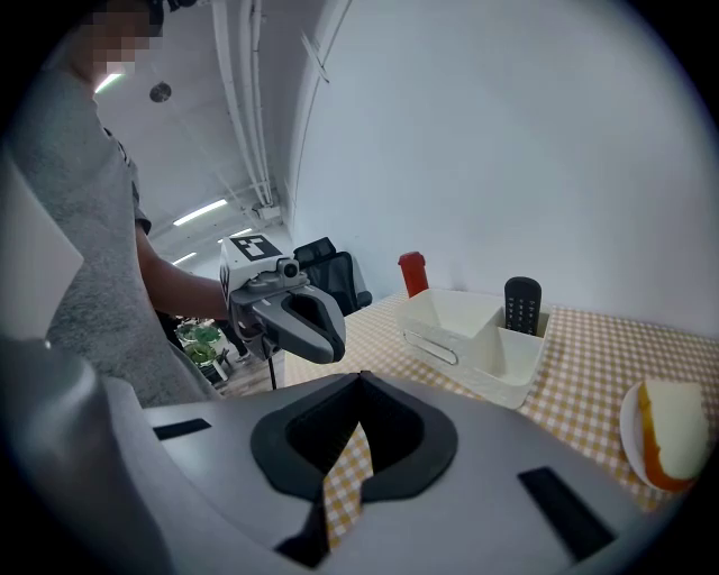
Q: Give me the range from the camera to the point at column 430, row 354. Give it in millimeters. Reply in plain English.
A: The point at column 430, row 354 sits 267 mm from the camera.
Q: When you look at this photo, can you tell me which of the two, the point at column 238, row 247 or the point at column 279, row 204, is positioned farther away from the camera that took it? Reply in plain English.
A: Given the point at column 238, row 247 and the point at column 279, row 204, the farther one from the lens is the point at column 279, row 204.
Q: Tell me the distance from the camera to the point at column 225, row 291. Give it in millimeters. Reply in plain English.
A: The range from the camera to the point at column 225, row 291 is 174 mm.
Q: distance from camera to the point at column 492, row 273 in millimeters? Reply in plain English.
A: The point at column 492, row 273 is at a depth of 417 mm.
Q: How far apart, point to point, are the point at column 467, row 142 and the point at column 430, row 354 in millimeters? Reply in plain English.
A: The segment joining the point at column 467, row 142 and the point at column 430, row 354 has a length of 518 mm.
